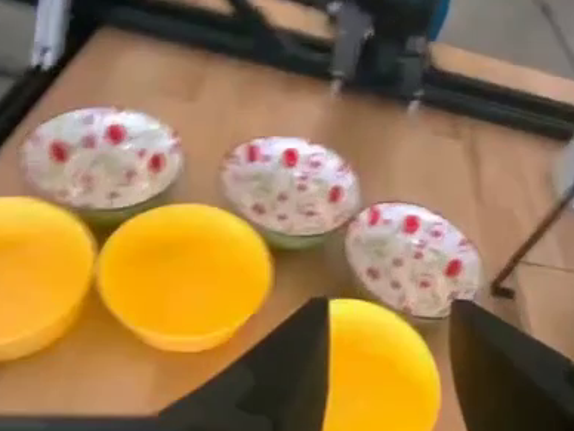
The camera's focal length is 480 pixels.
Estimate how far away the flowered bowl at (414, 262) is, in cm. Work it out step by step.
Real size ~ 13.0 cm
Edges: (350, 227), (475, 293)
Size in the image = sqrt((475 - 350)**2 + (293 - 227)**2) = 141 px
Distance from the camera = focal length * real size / size in the image = 480 * 13.0 / 141 = 44.3 cm
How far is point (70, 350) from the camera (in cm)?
36.1
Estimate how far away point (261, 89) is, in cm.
66.8
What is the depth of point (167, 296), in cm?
40.3
